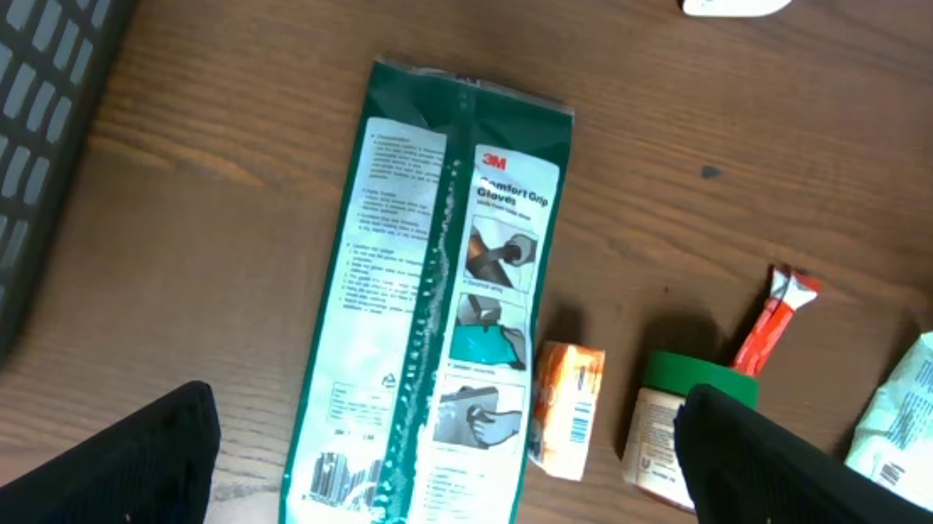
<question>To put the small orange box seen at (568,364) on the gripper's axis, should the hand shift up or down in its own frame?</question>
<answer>It's down in the gripper's frame.</answer>
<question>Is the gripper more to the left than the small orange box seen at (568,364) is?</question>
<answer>Yes.</answer>
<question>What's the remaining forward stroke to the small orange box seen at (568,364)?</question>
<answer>18.2 cm from the fingertips.</answer>
